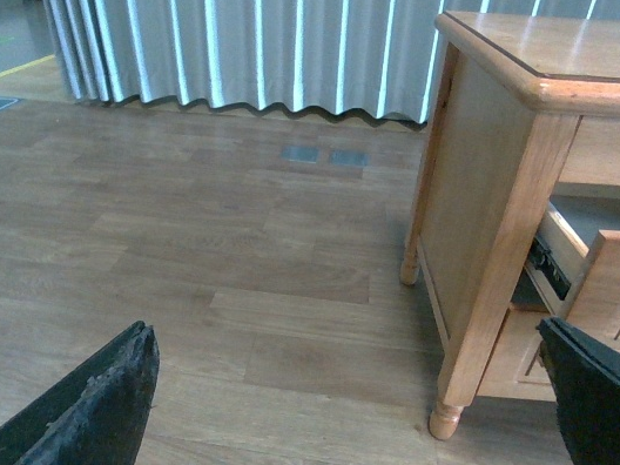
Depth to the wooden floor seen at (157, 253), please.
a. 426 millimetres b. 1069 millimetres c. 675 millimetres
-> b
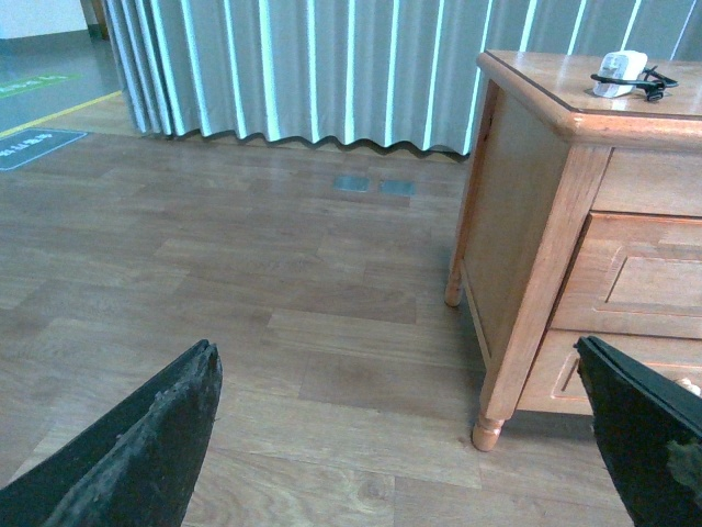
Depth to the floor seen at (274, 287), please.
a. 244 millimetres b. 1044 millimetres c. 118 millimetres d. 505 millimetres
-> b
